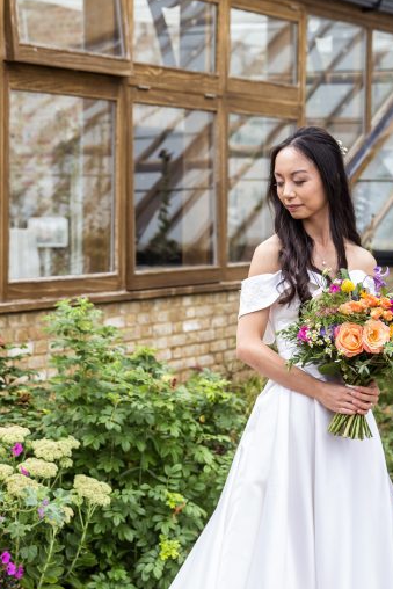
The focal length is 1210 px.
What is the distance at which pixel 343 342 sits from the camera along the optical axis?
3717mm

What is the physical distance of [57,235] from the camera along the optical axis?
754cm

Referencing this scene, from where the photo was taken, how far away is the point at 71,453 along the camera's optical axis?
5.21 meters

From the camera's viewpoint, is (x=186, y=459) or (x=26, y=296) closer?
(x=186, y=459)

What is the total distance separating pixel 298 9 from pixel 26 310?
4.04 metres

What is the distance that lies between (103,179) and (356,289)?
4.27 meters

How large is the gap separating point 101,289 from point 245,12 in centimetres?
270

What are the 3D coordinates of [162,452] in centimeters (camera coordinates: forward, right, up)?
(523, -15, -68)

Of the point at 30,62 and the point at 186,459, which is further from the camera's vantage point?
the point at 30,62

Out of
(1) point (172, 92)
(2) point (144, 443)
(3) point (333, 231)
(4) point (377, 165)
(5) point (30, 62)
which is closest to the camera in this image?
(3) point (333, 231)

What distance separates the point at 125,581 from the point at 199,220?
428 cm

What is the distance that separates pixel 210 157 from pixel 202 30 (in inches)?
35.9

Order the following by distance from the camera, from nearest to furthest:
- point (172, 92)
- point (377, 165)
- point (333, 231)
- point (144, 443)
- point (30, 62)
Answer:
point (333, 231), point (144, 443), point (30, 62), point (172, 92), point (377, 165)

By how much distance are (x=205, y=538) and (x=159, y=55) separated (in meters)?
4.86

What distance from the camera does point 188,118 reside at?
8.62 m

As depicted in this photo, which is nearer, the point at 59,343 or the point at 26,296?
the point at 59,343

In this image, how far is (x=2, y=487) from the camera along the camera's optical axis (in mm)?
4994

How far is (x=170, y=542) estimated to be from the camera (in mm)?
4988

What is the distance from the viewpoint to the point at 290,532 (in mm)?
3890

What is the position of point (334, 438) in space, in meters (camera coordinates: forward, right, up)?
(3.96, 0.45, -0.47)

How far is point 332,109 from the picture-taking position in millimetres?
10609

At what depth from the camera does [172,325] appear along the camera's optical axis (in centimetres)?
848

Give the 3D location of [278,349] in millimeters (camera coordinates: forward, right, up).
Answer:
(4151, 282, -189)
